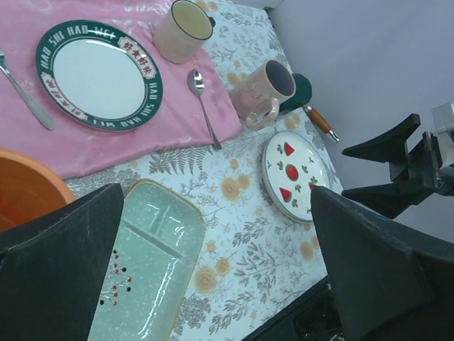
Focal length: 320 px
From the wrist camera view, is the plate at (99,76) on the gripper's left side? Yes.
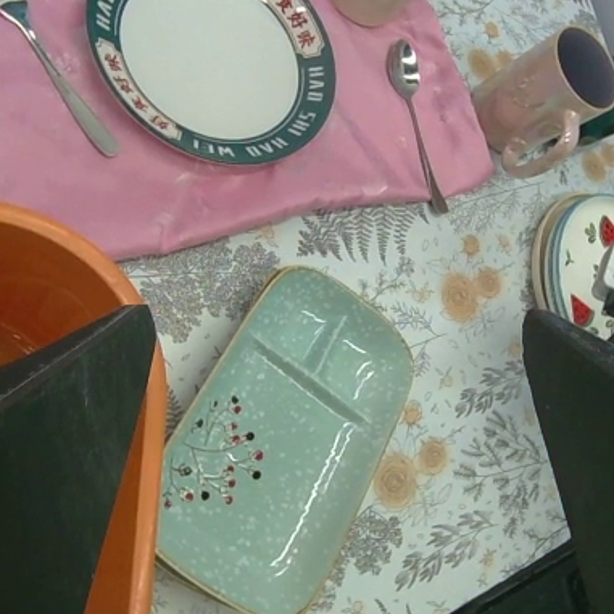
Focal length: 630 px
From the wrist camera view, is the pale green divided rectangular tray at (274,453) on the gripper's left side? Yes.
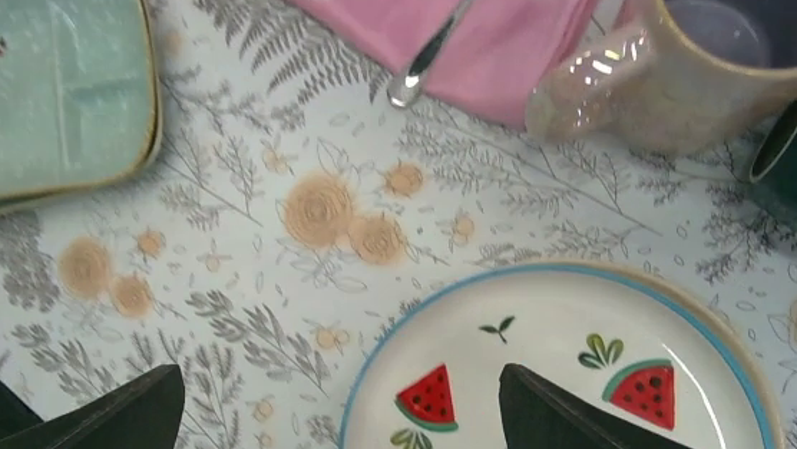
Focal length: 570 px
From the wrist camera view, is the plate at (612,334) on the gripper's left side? No.
